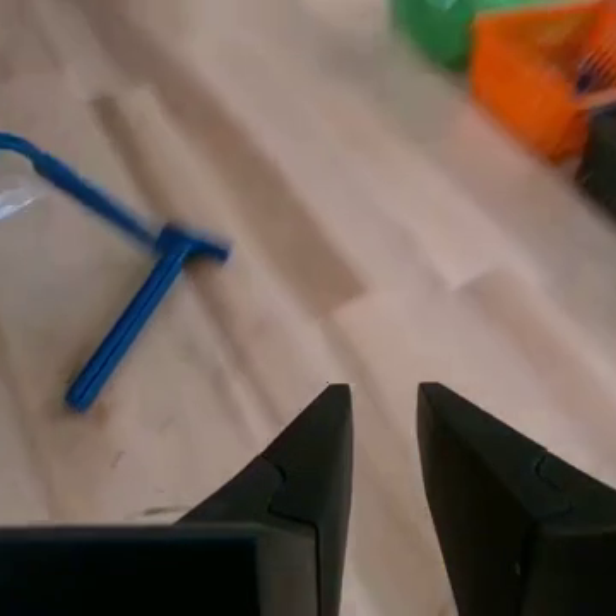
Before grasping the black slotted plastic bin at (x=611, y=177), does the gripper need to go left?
No
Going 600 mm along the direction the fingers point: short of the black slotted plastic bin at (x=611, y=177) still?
No
